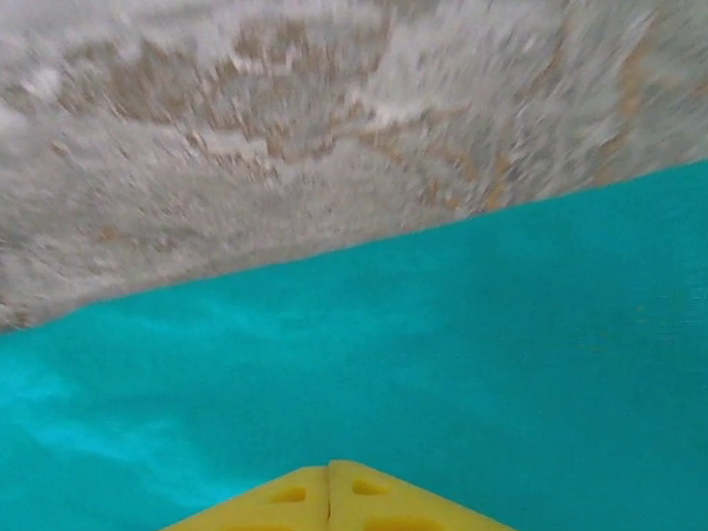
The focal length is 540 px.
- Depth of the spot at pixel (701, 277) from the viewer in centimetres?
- 12.9 cm
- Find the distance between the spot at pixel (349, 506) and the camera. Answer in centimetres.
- 7.4 cm
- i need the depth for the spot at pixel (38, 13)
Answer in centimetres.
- 19.7 cm
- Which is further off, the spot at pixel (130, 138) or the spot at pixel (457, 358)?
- the spot at pixel (130, 138)
